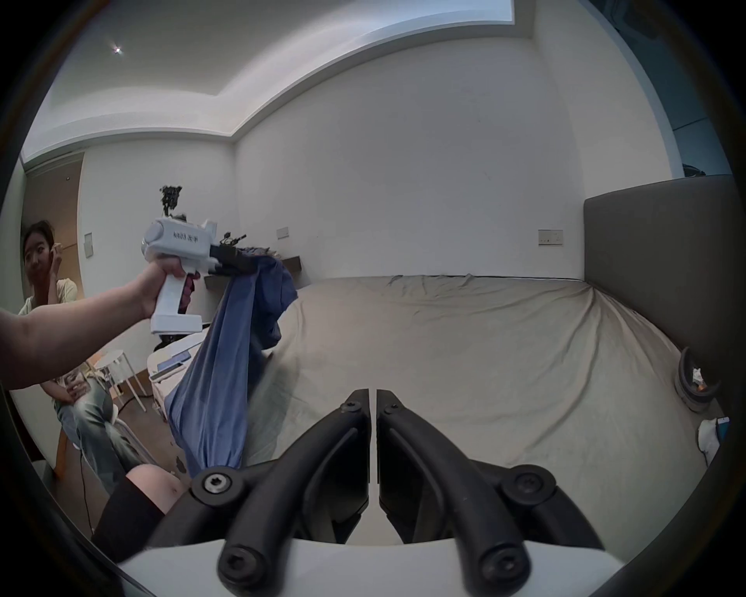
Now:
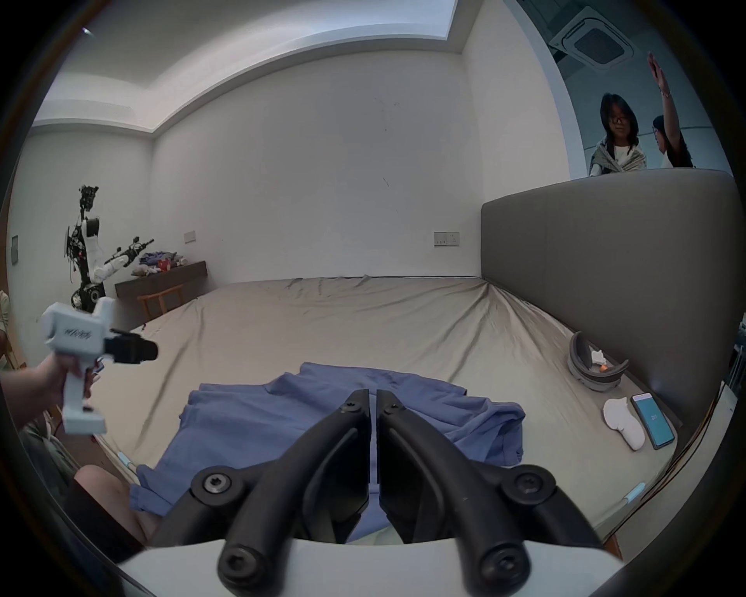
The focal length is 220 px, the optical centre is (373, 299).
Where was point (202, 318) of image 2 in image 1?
[303, 313]
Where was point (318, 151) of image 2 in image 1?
[413, 146]
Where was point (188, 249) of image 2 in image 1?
[281, 245]
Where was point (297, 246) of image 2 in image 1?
[398, 243]
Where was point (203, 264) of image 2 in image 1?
[297, 259]
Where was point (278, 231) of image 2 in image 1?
[377, 227]
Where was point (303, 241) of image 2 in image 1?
[404, 238]
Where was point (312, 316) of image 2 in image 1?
[428, 317]
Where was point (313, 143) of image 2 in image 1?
[406, 138]
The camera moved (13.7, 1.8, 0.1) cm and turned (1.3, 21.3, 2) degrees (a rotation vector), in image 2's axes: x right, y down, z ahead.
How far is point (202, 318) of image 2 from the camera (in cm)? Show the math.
In image 1: (303, 313)
Lens distortion: too large to triangulate
Estimated depth ≈ 84.9 cm
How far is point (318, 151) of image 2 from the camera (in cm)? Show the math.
In image 1: (413, 146)
Lens distortion: too large to triangulate
Estimated depth ≈ 127.7 cm
